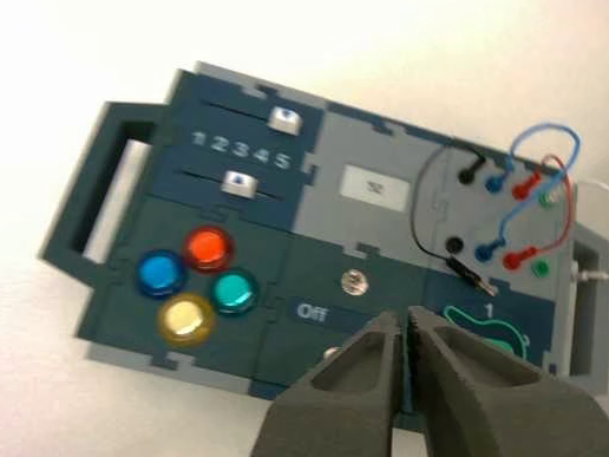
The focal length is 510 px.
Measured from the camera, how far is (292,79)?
0.49 meters

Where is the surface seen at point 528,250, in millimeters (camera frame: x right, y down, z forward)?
(164, 16, 358)

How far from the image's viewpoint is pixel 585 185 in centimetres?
48.7

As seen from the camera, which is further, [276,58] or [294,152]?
[276,58]

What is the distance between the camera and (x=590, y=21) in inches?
21.67

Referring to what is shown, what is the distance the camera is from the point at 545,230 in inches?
14.69

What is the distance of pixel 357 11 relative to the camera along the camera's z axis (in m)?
0.52

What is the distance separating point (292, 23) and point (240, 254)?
275 mm

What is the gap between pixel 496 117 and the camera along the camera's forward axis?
1.647 feet

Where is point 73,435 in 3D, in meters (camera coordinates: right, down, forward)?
(-0.166, 0.151, 0.389)

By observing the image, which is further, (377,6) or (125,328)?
(377,6)

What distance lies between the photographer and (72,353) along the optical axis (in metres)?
0.41

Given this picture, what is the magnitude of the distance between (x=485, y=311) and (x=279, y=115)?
0.20 m

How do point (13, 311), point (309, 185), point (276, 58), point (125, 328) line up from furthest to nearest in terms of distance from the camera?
point (276, 58) → point (13, 311) → point (309, 185) → point (125, 328)

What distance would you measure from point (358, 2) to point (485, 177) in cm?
25.5

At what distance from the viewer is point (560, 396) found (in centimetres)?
7.8

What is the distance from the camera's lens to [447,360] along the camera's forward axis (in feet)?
0.32

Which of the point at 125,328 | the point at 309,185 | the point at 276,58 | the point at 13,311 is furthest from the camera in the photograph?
the point at 276,58

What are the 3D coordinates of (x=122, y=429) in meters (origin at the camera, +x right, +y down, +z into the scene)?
(-0.134, 0.149, 0.393)

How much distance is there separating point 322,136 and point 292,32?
0.18m

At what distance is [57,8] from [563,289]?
1.635ft

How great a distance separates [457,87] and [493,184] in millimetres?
172

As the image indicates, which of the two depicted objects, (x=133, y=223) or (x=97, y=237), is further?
(x=97, y=237)
